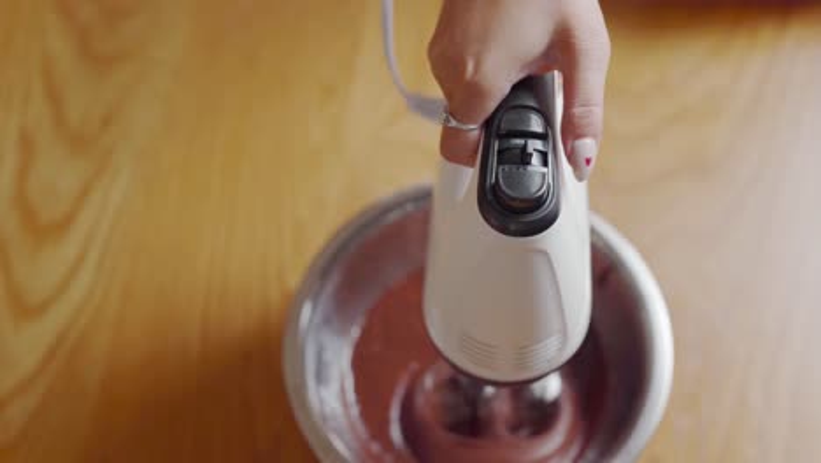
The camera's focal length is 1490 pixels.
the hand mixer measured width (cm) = 8
